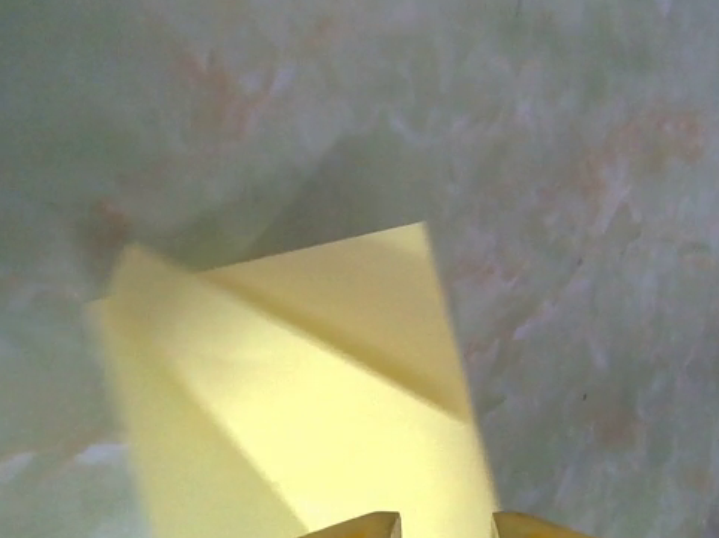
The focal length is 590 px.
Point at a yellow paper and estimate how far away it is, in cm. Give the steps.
Location: (291, 388)
Edge pixels: (146, 504), (473, 422)
Apparent span = √((473 − 146)² + (504 − 422)²) = 337 px
Actual span ≈ 9.1 cm
Depth = focal length × actual span ÷ apparent span = 590 × 9.1 ÷ 337 = 15.9 cm
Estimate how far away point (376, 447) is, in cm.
15.6
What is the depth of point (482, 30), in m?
0.250
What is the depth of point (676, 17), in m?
0.391
